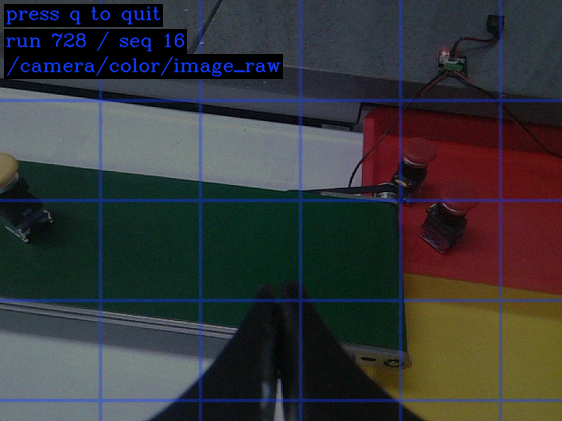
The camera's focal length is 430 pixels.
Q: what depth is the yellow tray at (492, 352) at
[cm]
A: 40.2cm
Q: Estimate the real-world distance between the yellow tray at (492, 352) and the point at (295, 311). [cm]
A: 38.1cm
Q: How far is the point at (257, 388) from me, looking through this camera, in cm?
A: 6.9cm
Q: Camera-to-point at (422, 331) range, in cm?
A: 41.3cm
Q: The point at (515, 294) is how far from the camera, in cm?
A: 41.3cm
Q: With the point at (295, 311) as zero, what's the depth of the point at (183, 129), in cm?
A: 49.6cm
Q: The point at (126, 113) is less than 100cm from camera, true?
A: yes
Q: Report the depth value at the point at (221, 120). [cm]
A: 60.5cm
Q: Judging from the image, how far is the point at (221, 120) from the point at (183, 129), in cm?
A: 5.5cm
